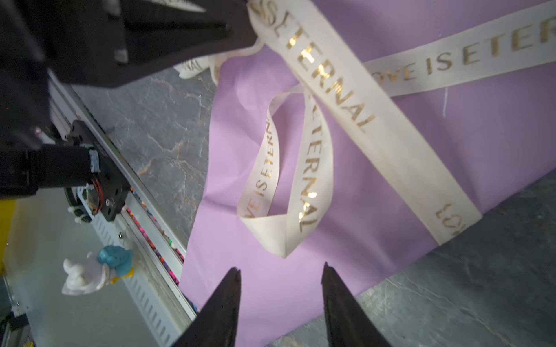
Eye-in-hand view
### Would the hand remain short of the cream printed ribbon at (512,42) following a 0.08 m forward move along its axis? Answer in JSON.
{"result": false}

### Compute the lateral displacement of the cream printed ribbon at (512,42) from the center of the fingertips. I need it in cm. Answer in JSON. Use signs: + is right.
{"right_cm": 11.4}

